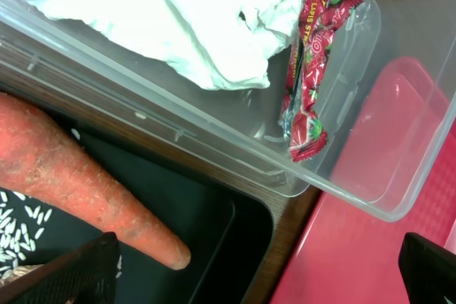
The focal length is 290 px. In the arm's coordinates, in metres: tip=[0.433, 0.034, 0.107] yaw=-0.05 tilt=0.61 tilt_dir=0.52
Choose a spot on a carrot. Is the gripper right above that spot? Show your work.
Carrot: pixel (34, 162)
Where the gripper would land: (175, 174)
Error right in the image ~ -0.068 m
Error up in the image ~ 0.021 m
Image right, in the arm's axes = (cos(yaw), sin(yaw)) = (cos(-0.05), sin(-0.05)) = (0.999, -0.050)
Image up, in the arm's axes = (-sin(yaw), cos(yaw)) = (0.050, 0.999)
Move = error right * image right + error up * image up = -0.068 * (0.999, -0.050) + 0.021 * (0.050, 0.999) = (-0.067, 0.024) m
Goal = tip + move = (0.433, 0.034) + (-0.067, 0.024) = (0.366, 0.058) m
Length of the move = sqrt((-0.067)**2 + 0.024**2) = 0.071 m
Lined up (within 0.02 m)? 0.071 >= 0.02, so no
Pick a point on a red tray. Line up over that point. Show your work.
Red tray: pixel (342, 269)
Where the gripper would land: (175, 174)
Error right in the image ~ 0.170 m
Error up in the image ~ -0.124 m
Image right, in the arm's axes = (cos(yaw), sin(yaw)) = (cos(-0.05), sin(-0.05)) = (0.999, -0.050)
Image up, in the arm's axes = (-sin(yaw), cos(yaw)) = (0.050, 0.999)
Move = error right * image right + error up * image up = 0.170 * (0.999, -0.050) + (-0.124) * (0.050, 0.999) = (0.164, -0.132) m
Goal = tip + move = (0.433, 0.034) + (0.164, -0.132) = (0.597, -0.098) m
Length of the move = sqrt(0.164**2 + (-0.132)**2) = 0.211 m
Already lined up (within 0.02 m)? 0.211 >= 0.02, so no
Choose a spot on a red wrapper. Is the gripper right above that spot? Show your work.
Red wrapper: pixel (331, 1)
Where the gripper would land: (175, 174)
Error right in the image ~ 0.096 m
Error up in the image ~ 0.115 m
Image right, in the arm's axes = (cos(yaw), sin(yaw)) = (cos(-0.05), sin(-0.05)) = (0.999, -0.050)
Image up, in the arm's axes = (-sin(yaw), cos(yaw)) = (0.050, 0.999)
Move = error right * image right + error up * image up = 0.096 * (0.999, -0.050) + 0.115 * (0.050, 0.999) = (0.102, 0.110) m
Goal = tip + move = (0.433, 0.034) + (0.102, 0.110) = (0.535, 0.144) m
Length of the move = sqrt(0.102**2 + 0.110**2) = 0.150 m
Lined up (within 0.02 m)? 0.150 >= 0.02, so no
